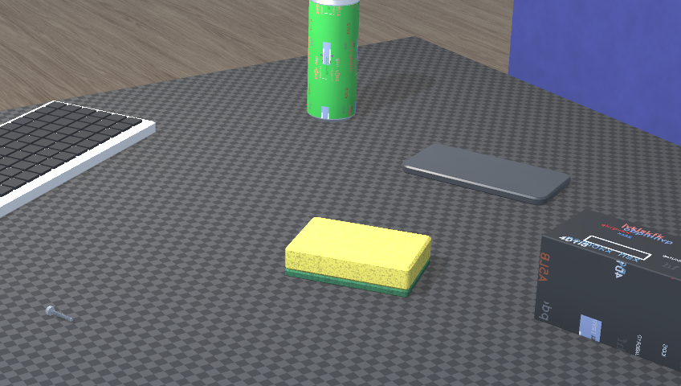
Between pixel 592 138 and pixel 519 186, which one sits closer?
pixel 519 186

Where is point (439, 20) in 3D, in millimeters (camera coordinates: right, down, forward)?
(334, -581, 4646)

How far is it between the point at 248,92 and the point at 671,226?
0.530m

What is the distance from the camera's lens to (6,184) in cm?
125.5

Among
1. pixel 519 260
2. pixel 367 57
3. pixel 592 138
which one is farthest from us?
pixel 367 57

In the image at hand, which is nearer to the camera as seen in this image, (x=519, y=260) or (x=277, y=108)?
(x=519, y=260)

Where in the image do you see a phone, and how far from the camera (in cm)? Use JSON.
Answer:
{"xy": [487, 174], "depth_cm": 133.3}

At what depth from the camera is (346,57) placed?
57.09 inches

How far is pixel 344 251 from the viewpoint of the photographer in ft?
3.689

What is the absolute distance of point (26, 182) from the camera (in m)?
1.264

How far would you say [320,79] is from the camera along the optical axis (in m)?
1.458

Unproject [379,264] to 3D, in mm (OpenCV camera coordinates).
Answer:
(31, 57, 1106)

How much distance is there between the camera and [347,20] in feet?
4.705

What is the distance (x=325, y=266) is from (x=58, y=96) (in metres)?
2.845

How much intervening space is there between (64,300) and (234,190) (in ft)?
0.847

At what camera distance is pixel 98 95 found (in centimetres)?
153.7

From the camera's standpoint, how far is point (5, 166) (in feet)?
4.244

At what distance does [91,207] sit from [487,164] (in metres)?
0.388
